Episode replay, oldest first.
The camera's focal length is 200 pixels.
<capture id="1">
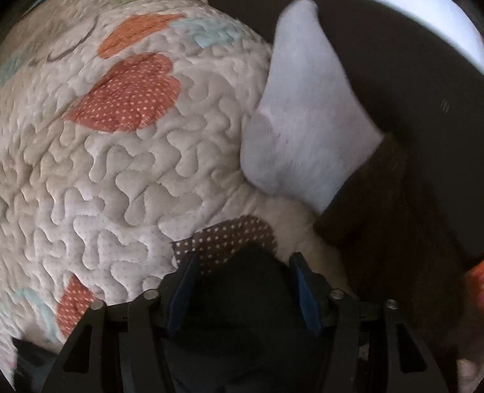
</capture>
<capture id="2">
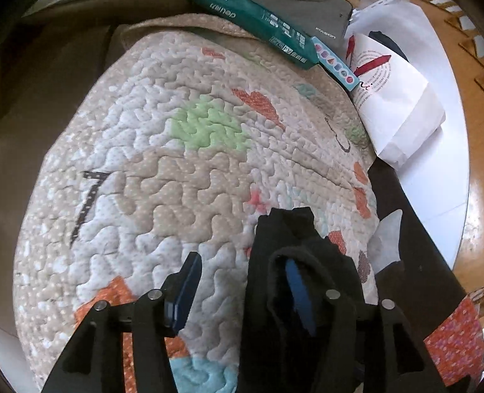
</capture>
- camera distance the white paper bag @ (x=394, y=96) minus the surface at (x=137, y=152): 25.4 cm
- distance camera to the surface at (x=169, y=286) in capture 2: 8.3 cm
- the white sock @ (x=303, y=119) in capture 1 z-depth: 11.3 cm
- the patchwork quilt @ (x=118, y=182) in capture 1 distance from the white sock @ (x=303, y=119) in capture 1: 12.7 cm
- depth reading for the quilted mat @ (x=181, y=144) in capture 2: 16.7 cm
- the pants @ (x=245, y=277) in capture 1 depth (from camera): 11.3 cm
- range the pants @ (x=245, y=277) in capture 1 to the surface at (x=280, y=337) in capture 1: 4.3 cm
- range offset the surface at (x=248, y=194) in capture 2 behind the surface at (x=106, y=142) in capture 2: 6.2 cm
